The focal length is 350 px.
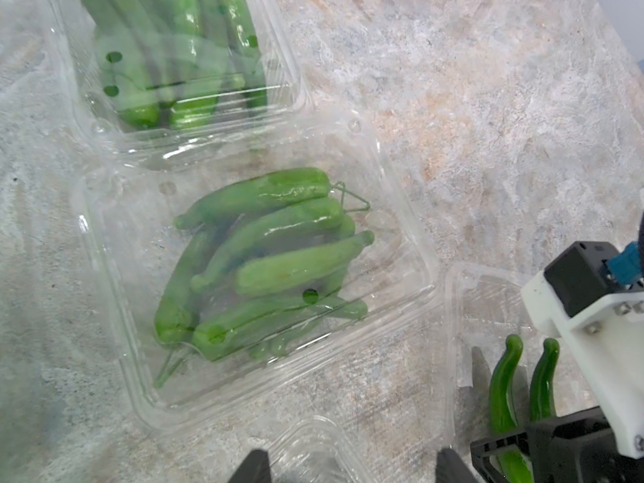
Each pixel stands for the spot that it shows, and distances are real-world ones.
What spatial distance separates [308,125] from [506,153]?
18.8 centimetres

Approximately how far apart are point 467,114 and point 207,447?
1.071ft

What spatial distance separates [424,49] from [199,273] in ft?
0.97

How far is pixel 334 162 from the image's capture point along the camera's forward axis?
0.914 feet

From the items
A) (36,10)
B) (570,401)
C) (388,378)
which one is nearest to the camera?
(388,378)

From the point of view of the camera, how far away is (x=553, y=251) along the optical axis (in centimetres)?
29.8

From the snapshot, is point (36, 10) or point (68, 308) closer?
point (68, 308)

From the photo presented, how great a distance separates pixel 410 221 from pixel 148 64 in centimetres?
20.0

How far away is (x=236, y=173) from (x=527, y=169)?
26.1 centimetres

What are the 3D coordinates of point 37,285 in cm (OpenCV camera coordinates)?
(-16.1, 2.4, 21.7)

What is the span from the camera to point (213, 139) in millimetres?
269

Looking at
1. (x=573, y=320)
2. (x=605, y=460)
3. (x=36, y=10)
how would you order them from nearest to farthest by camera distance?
(x=605, y=460) < (x=573, y=320) < (x=36, y=10)

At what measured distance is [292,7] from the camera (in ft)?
1.07

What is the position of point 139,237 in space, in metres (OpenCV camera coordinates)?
(-0.114, -0.001, 0.236)

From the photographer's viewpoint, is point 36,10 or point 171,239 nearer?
point 171,239

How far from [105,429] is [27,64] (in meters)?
0.23

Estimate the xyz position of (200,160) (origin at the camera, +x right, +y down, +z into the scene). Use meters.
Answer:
(-0.084, -0.053, 0.262)

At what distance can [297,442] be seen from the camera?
0.692 feet

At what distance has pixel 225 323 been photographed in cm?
18.6

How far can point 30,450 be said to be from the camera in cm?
19.0

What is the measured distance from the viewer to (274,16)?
0.31 m

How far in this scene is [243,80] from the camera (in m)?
0.25

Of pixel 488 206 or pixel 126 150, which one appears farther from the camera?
pixel 488 206
